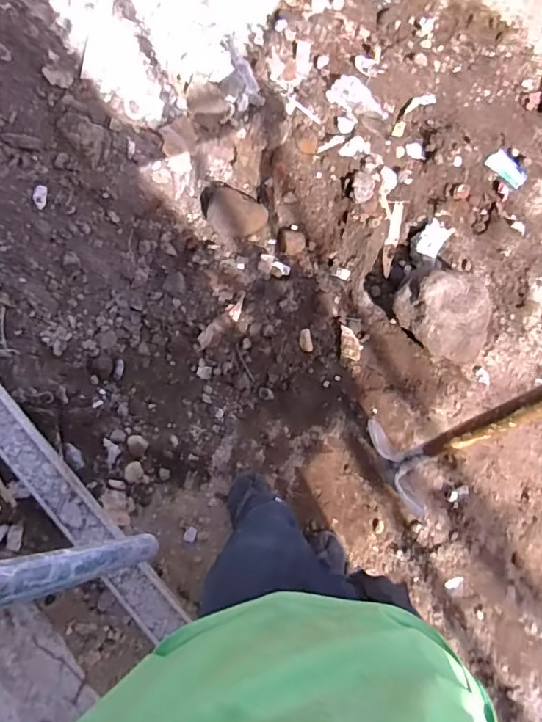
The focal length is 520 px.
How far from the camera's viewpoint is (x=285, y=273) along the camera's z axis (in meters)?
1.481

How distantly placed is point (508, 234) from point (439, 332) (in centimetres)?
44.8

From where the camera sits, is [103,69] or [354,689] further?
[103,69]

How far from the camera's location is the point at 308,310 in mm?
1428

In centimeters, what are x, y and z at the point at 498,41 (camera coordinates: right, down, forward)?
(72.2, -101.6, 164.8)

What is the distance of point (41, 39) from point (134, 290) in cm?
63.4

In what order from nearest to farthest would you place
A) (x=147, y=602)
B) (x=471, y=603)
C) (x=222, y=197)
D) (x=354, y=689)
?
(x=354, y=689) < (x=147, y=602) < (x=471, y=603) < (x=222, y=197)

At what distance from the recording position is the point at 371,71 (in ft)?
5.003

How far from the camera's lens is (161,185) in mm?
1410

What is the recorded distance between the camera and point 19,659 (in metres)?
1.049

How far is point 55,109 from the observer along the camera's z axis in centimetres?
128.2

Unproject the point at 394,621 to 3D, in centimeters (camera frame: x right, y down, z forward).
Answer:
(13.4, 28.4, 56.7)

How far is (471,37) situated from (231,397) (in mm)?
1381

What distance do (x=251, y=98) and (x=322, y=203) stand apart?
341mm

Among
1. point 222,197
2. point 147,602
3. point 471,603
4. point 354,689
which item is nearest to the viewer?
point 354,689

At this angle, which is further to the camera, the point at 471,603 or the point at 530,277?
the point at 530,277

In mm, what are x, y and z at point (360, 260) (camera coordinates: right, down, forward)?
(258, -292, 1499)

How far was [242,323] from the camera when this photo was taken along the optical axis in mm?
1401

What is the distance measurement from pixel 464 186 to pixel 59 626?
159.0cm

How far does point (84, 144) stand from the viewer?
1.266 metres

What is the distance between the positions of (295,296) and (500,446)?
662 mm

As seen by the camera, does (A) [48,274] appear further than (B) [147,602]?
Yes

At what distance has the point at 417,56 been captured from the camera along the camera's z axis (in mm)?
1615
